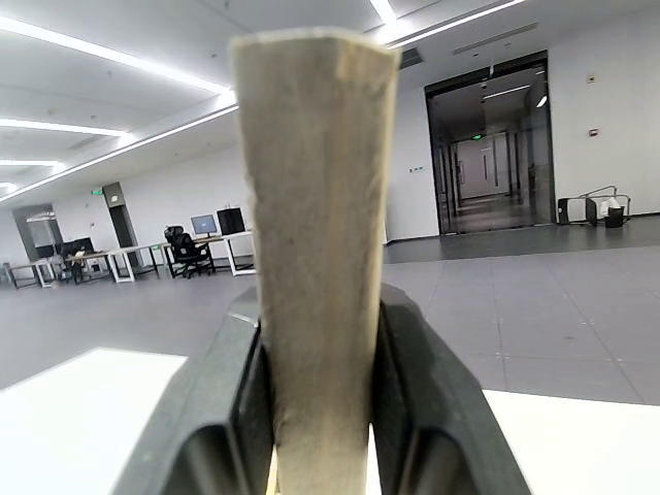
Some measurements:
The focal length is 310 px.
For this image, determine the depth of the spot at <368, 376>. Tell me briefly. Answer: About 6.7 cm from the camera.
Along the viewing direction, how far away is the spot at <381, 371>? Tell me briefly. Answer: Roughly 6.4 cm.
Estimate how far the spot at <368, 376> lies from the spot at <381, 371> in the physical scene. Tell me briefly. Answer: Estimated: 0.4 cm.
